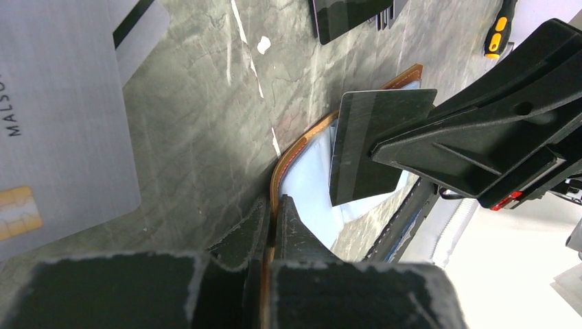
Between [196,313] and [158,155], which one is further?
[158,155]

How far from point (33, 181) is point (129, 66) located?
35 millimetres

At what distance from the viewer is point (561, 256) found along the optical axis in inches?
34.92

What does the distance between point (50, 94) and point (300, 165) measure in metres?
0.114

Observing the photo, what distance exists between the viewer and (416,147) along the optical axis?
177 mm

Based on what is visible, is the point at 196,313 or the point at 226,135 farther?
the point at 226,135

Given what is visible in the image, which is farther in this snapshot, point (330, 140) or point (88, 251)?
point (330, 140)

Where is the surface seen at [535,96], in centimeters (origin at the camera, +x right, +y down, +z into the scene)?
(13.0, -3.7, 15.5)

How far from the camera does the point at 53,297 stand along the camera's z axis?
0.031 meters

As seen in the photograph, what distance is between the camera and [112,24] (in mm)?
67

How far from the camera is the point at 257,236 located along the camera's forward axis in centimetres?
9.1

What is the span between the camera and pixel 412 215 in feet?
1.349

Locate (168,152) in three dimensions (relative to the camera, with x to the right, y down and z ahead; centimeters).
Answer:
(-4.3, -0.5, 10.5)

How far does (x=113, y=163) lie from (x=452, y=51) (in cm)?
34.5

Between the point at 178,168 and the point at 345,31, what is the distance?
102mm

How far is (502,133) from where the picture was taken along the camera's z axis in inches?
6.87

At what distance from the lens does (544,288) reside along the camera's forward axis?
865 mm
